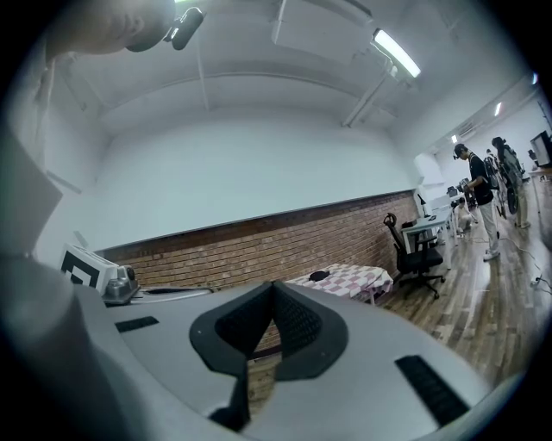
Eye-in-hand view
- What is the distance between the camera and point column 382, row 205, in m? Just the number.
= 1.763
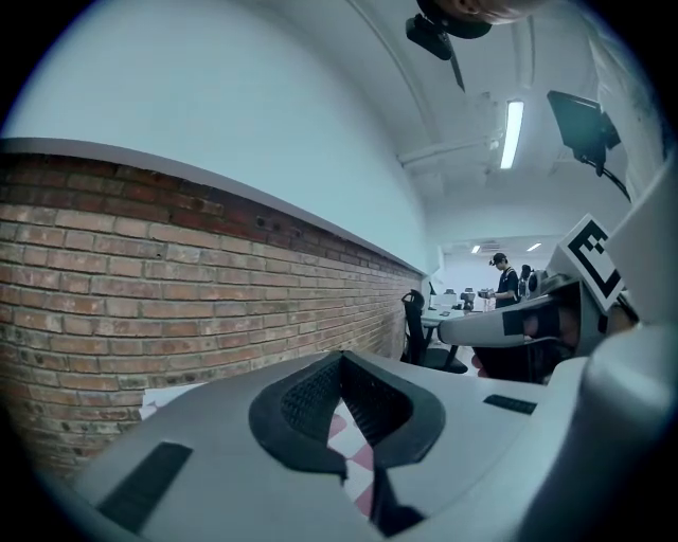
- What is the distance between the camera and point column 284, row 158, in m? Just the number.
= 0.524
